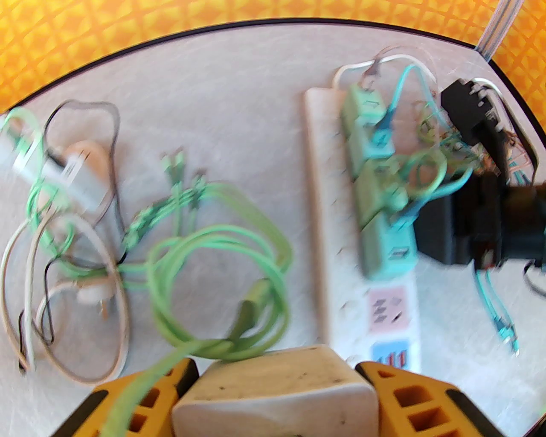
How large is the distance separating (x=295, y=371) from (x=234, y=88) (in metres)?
0.319

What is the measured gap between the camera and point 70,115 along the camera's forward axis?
0.991 ft

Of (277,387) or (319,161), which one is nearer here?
(277,387)

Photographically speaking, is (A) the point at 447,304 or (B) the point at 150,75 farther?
(B) the point at 150,75

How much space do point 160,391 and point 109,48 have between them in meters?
0.519

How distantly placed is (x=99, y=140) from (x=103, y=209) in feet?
0.333

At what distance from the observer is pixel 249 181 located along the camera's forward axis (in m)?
0.268

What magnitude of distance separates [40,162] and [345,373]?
28.8 centimetres

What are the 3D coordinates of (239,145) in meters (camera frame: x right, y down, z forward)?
(-0.031, -0.084, 0.282)

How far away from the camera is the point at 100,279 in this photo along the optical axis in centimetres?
21.4

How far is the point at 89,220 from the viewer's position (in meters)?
0.244

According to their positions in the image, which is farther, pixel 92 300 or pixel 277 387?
pixel 92 300

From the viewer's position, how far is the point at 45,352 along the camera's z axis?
19.8 centimetres

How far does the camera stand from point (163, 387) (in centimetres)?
6.8

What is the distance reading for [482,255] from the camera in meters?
0.145

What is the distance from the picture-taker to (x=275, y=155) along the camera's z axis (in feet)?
0.914

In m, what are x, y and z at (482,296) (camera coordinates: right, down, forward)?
(0.226, 0.072, 0.232)

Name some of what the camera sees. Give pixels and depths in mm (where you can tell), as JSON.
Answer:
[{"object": "white plug", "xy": [277, 398], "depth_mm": 61}, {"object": "green cable", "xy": [222, 273]}]
